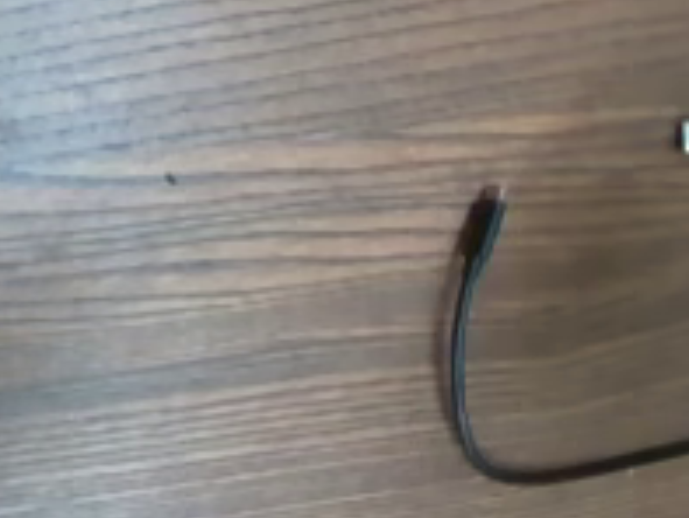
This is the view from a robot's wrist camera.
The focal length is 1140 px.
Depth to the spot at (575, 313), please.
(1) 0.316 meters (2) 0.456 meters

2

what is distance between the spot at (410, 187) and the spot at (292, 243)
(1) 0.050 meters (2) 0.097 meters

1

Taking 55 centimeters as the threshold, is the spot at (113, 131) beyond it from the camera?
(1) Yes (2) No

2

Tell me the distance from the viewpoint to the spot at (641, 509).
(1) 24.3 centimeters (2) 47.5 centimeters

2

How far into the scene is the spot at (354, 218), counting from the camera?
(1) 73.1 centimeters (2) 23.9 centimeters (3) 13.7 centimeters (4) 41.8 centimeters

4

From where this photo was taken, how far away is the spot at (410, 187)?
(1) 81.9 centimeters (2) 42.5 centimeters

2

